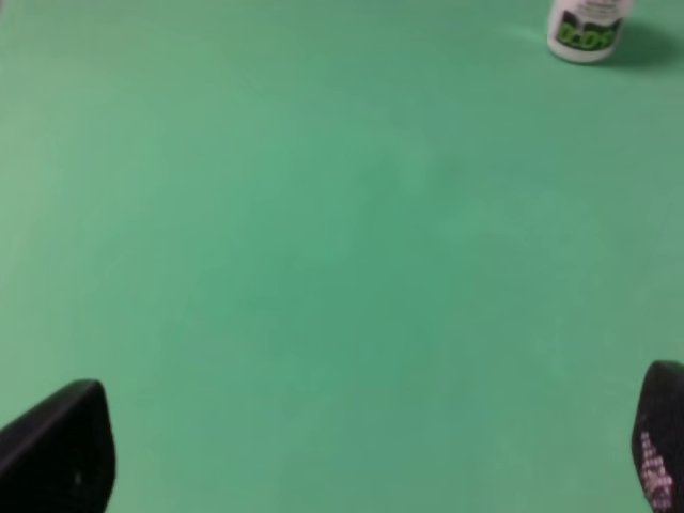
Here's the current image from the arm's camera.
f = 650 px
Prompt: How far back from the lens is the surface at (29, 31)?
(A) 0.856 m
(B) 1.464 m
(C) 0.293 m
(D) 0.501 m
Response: (D)

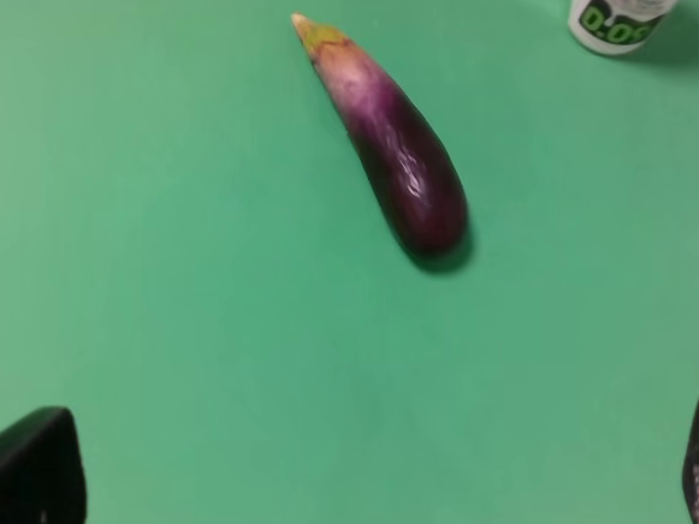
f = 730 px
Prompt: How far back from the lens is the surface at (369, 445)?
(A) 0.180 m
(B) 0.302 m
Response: (B)

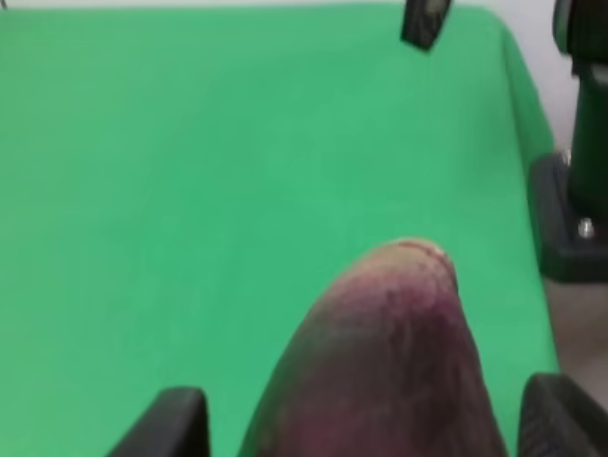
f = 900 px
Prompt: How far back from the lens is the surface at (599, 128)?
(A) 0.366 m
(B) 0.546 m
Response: (A)

